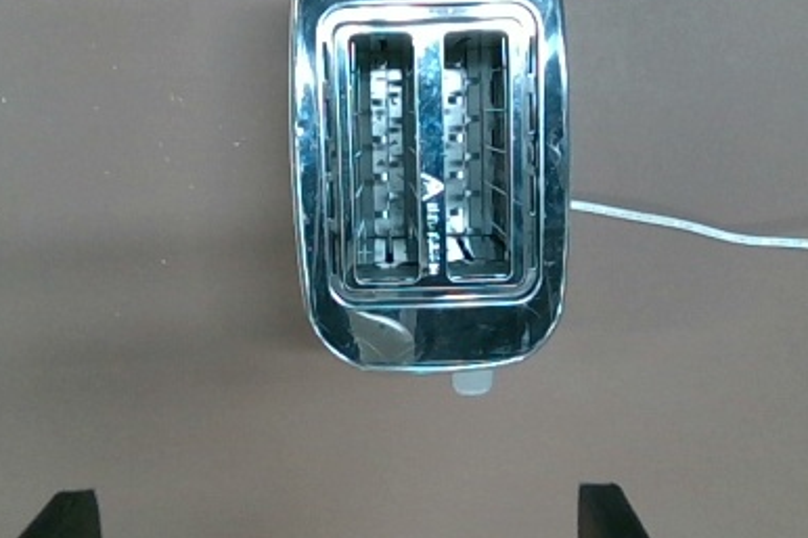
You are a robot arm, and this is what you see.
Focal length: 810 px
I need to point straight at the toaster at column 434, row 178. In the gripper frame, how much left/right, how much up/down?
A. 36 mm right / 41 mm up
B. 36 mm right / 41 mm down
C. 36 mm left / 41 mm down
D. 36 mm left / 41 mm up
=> A
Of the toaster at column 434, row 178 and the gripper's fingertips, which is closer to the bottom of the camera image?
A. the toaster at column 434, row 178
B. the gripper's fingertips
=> B
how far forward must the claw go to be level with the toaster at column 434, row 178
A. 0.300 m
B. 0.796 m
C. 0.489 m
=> A
